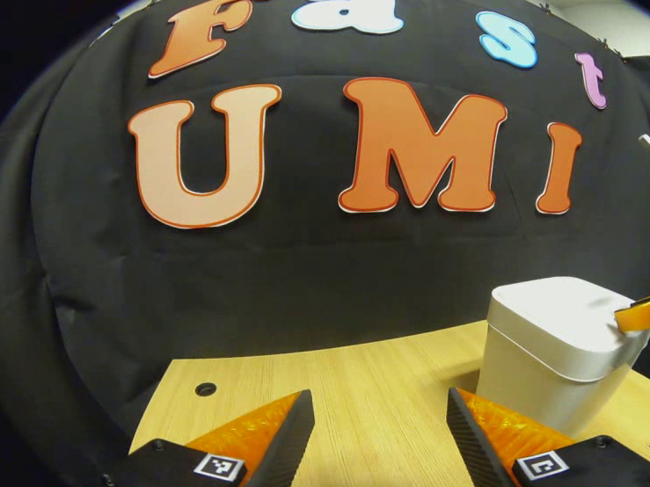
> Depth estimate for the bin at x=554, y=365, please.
That's 0.202 metres.
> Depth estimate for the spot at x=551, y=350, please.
That's 0.212 metres.
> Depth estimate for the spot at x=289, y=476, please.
That's 0.080 metres.
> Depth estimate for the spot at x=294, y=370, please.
That's 0.595 metres.
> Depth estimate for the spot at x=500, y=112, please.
That's 0.489 metres.
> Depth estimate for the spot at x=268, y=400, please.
That's 0.503 metres.
